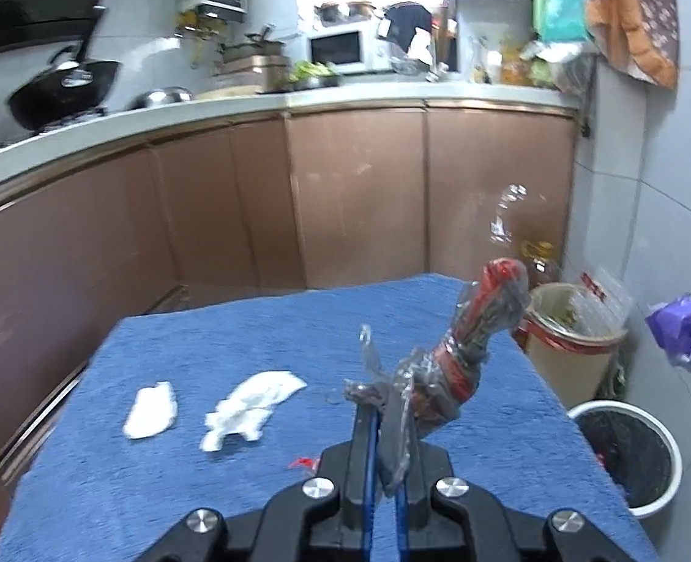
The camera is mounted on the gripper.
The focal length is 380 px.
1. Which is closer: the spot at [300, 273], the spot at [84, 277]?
Looking at the spot at [300, 273] and the spot at [84, 277], the camera sits closer to the spot at [84, 277].
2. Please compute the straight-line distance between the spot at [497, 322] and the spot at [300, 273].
The spot at [300, 273] lies at a distance from the spot at [497, 322] of about 125.5 cm.
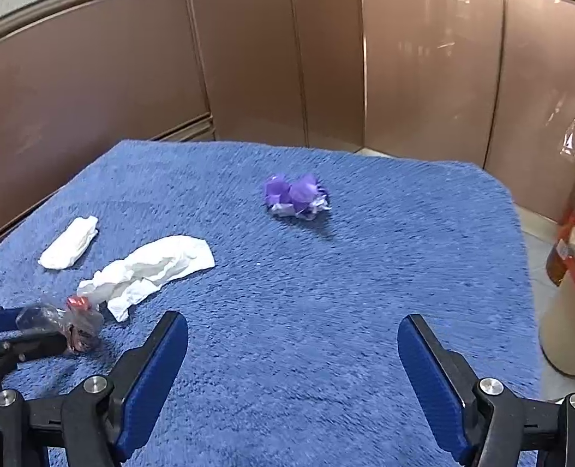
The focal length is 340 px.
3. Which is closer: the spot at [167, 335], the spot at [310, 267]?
Looking at the spot at [167, 335] and the spot at [310, 267], the camera sits closer to the spot at [167, 335].
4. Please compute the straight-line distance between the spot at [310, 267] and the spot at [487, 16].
The spot at [487, 16] lies at a distance from the spot at [310, 267] of about 84.3 cm.
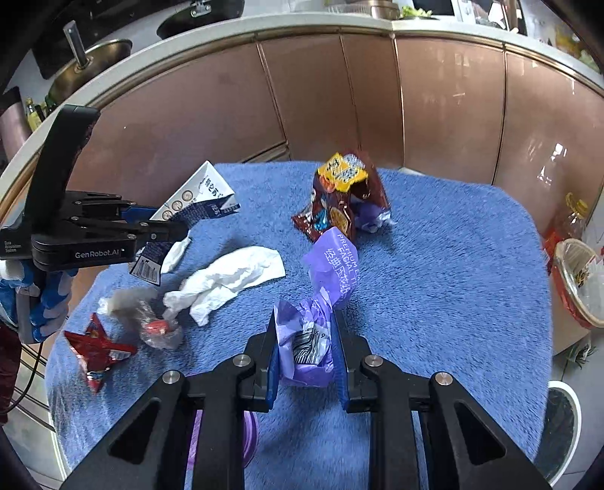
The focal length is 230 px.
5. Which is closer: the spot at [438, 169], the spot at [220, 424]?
Looking at the spot at [438, 169] and the spot at [220, 424], the camera sits closer to the spot at [220, 424].
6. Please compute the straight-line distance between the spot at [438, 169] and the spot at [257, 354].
The spot at [257, 354] lies at a distance from the spot at [438, 169] of about 105.1 cm.
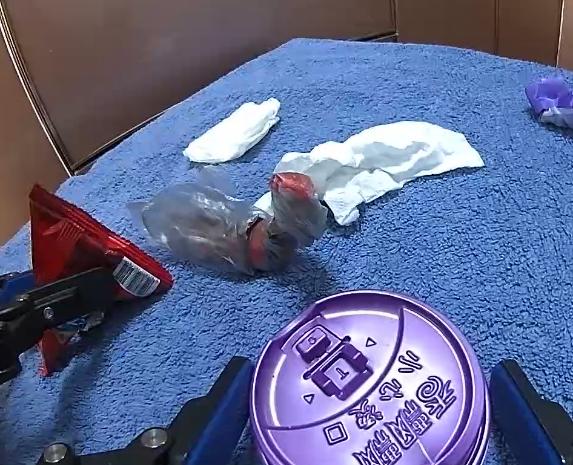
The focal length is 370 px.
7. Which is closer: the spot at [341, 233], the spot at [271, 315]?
Looking at the spot at [341, 233] and the spot at [271, 315], the camera sits closer to the spot at [271, 315].
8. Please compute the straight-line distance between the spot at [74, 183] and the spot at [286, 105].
The spot at [286, 105] lies at a distance from the spot at [74, 183] of about 21.6 cm.
